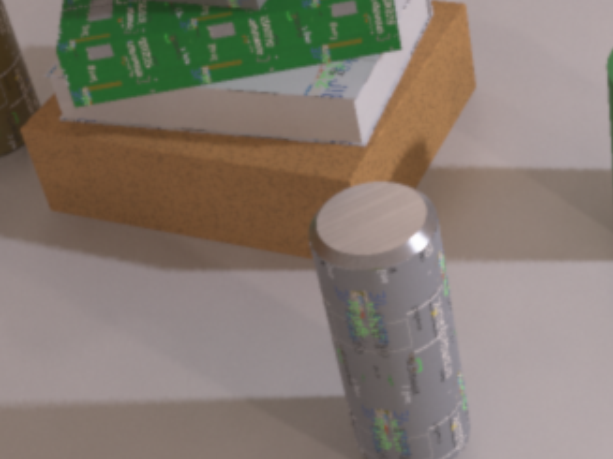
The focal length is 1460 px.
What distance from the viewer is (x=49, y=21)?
1.02 meters

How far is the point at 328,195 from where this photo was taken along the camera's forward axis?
0.74 meters

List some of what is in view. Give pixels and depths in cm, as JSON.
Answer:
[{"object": "book", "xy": [231, 42], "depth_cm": 74.4}, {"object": "can", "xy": [392, 326], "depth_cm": 59.2}]

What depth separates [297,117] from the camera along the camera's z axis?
751mm

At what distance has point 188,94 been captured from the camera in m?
0.77

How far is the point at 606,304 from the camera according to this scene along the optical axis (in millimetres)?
716

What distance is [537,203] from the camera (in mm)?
783

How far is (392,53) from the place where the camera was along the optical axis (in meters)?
0.78

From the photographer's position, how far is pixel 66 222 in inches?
33.18
